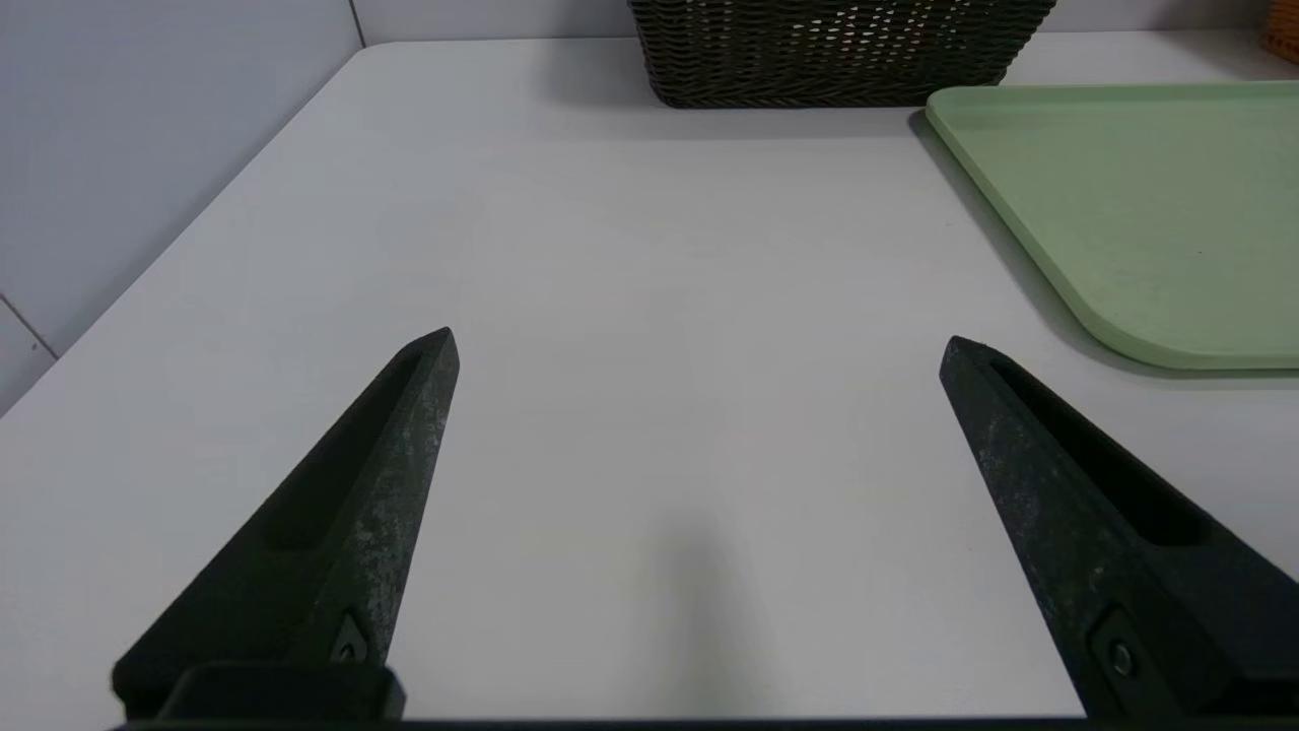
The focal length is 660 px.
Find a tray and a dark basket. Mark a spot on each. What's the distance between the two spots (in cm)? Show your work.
Tray: at (1134, 176), depth ≈ 35.9 cm
Dark basket: at (737, 52), depth ≈ 41.3 cm
Difference across the image ≈ 23.3 cm
Depth difference = 41.3 - 35.9 = 5.4 cm
Distance = √(difference across the image² + depth difference²) = √(23.3² + 5.4²) = 23.9 cm
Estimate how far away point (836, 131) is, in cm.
41.5
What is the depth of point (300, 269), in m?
0.316
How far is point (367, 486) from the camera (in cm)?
8.1
